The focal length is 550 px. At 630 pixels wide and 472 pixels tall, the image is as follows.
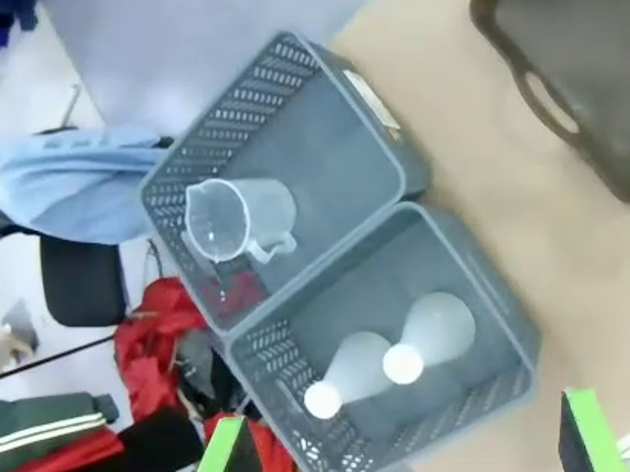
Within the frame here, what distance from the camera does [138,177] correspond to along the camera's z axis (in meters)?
1.686

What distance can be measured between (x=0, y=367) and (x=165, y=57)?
79.23 inches

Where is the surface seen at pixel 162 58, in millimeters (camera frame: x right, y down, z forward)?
(-593, -685, 2026)

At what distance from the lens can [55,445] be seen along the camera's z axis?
4.097 ft

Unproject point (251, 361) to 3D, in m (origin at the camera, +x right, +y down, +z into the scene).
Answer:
(-0.079, 0.153, 0.670)

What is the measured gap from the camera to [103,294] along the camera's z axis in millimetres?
1693

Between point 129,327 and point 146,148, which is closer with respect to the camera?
point 146,148

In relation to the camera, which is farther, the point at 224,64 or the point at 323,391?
the point at 224,64

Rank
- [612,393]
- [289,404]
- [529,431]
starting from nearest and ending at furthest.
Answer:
1. [612,393]
2. [529,431]
3. [289,404]

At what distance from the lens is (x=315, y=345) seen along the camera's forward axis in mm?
732

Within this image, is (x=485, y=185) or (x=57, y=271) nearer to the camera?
(x=485, y=185)

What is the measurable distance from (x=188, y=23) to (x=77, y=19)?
0.742 meters

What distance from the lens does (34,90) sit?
2.458m

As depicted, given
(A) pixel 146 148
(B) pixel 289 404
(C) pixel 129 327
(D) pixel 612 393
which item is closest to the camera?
(D) pixel 612 393

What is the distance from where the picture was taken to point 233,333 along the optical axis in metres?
0.639

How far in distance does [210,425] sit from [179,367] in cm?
23.2

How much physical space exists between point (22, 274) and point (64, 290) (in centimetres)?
111.8

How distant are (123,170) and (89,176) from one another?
0.115 metres

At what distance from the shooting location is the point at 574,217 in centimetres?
55.8

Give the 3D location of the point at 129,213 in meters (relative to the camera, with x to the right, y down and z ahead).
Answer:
(-0.579, -0.075, 1.669)

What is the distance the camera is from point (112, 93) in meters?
2.186

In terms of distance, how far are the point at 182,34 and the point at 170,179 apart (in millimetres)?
1467

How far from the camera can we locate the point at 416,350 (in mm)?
524
